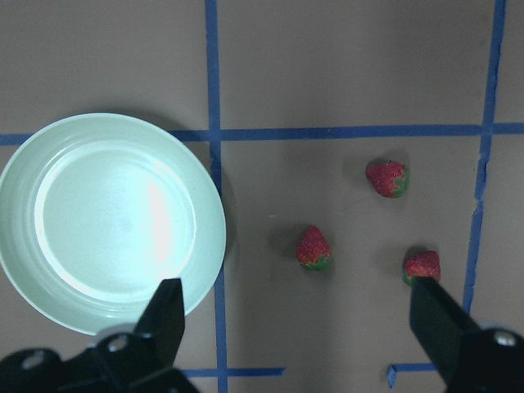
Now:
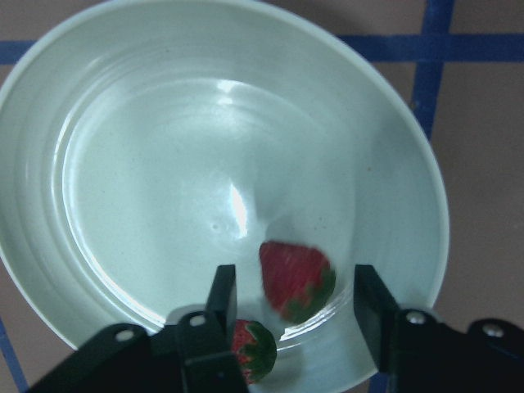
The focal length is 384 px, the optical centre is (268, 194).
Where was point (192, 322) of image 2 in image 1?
on the gripper
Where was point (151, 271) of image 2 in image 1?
[83, 256]
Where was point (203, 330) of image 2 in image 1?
on the gripper
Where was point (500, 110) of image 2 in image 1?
[249, 160]
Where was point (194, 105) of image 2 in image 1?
[107, 162]
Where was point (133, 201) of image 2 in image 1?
[74, 214]
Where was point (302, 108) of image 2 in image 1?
[158, 161]
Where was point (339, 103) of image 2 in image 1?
[173, 158]
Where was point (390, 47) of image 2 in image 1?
[197, 135]
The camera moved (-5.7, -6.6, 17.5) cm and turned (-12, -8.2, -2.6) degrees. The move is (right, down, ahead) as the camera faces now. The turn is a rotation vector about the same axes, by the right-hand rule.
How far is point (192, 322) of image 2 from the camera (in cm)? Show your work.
Match in image 1: it moves with the camera, so can't triangulate
Estimated depth ~ 10.8 cm
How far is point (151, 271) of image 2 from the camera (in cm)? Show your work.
Match in image 1: (83, 256)
Lens distortion: small
Without the rotation = (83, 256) rotated by (12, 8.2, 2.6) degrees = (148, 167)
Shift in y = 167 - 271 = -104 px
Pixels from centre = 167 - 194 = -27 px
Depth = (focal length * move down - pixels from centre * move ahead) / shift = (384 * (-6.6) - (-27) * 17.5) / (-104) = (-2534.4 - (-472.5)) / (-104) = -2061.9 / (-104) = 19.8 cm
